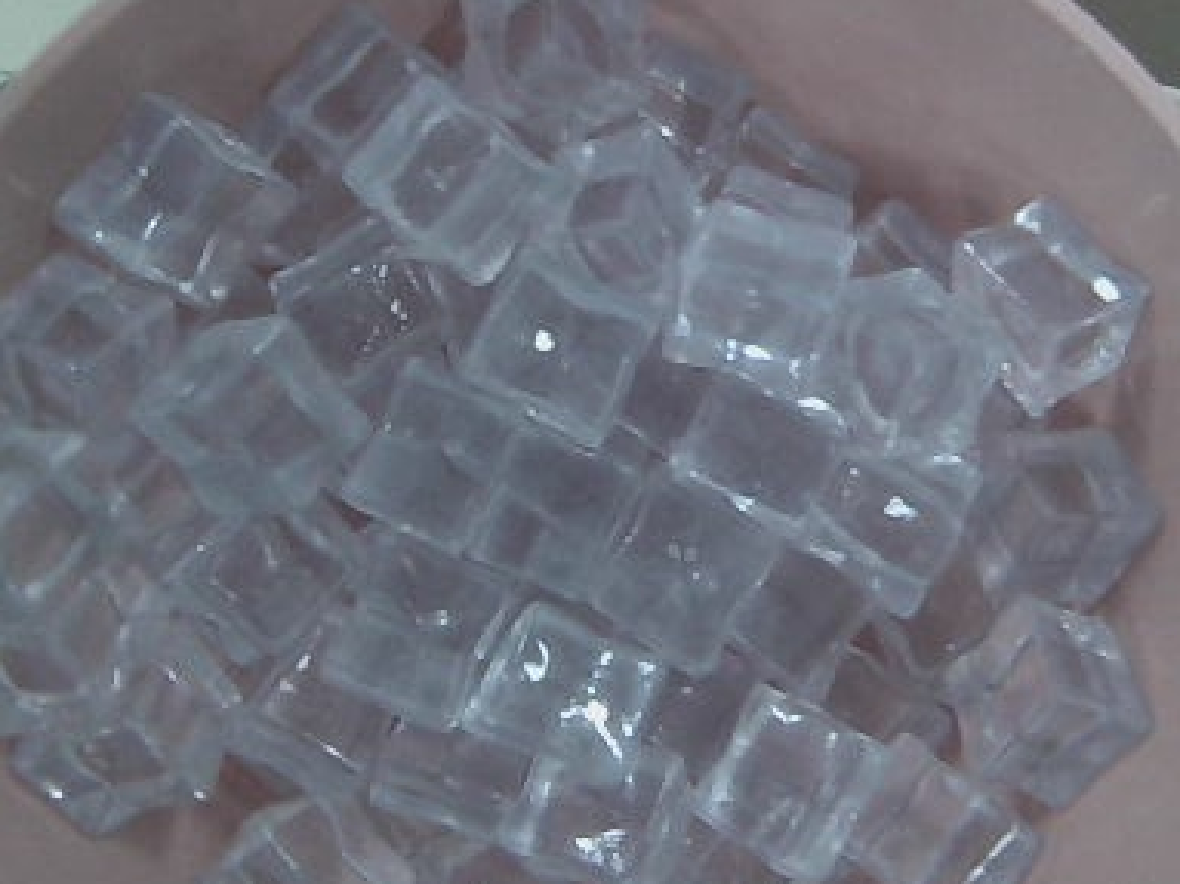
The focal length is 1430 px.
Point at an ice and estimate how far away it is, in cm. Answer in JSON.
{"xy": [1067, 303], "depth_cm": 22.2}
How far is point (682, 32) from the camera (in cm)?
23.4
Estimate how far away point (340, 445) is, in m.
0.215
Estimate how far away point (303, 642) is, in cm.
22.1
